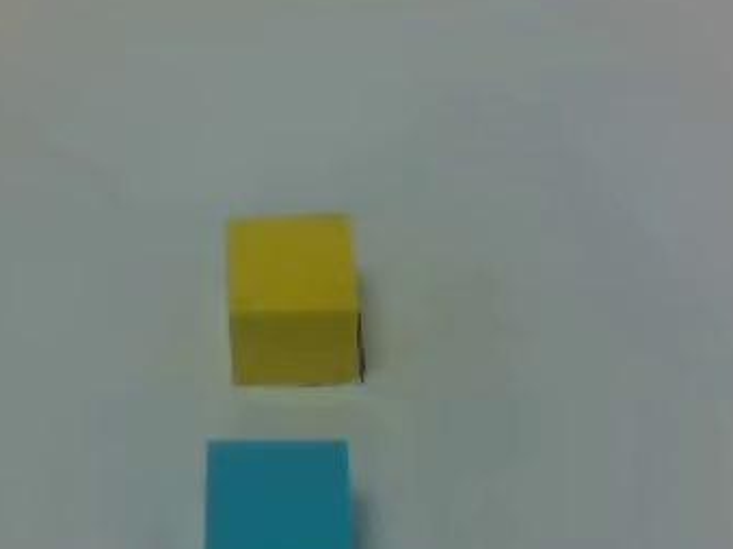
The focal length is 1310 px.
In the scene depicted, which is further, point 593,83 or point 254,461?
point 593,83

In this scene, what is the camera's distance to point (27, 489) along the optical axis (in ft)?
1.337

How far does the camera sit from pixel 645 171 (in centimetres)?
51.5

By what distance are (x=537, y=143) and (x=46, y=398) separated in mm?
215

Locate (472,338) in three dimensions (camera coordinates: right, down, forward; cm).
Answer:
(3.7, 2.2, 45.8)

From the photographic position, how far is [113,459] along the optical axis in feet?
1.368

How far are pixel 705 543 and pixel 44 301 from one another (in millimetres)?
234

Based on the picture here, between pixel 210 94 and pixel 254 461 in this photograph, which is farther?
pixel 210 94

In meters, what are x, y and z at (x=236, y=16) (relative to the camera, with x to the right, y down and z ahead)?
(-0.055, -0.109, 0.562)

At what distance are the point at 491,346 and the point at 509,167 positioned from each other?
0.088 meters

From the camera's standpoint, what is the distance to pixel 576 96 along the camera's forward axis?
0.540 meters

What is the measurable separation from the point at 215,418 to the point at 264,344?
0.103 feet

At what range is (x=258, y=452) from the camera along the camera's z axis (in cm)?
37.5

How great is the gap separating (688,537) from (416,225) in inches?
5.91

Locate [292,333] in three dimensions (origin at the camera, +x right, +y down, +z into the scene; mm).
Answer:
(-23, 19, 419)

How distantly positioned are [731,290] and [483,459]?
11.7cm

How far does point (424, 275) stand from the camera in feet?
1.560

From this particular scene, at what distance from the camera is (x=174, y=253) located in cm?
47.5

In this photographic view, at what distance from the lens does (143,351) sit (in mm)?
446

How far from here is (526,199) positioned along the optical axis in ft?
1.649
